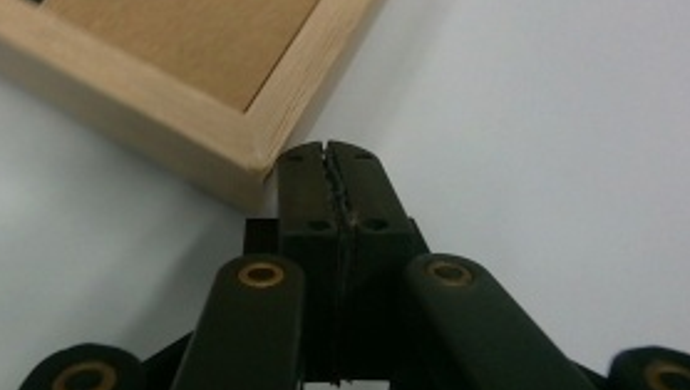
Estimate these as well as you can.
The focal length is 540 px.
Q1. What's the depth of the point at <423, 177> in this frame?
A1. 17.4 centimeters, roughly.

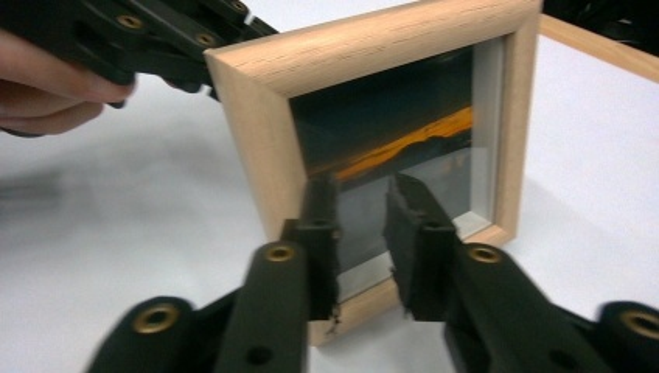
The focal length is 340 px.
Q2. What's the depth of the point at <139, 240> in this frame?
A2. 18.9 centimeters, roughly.

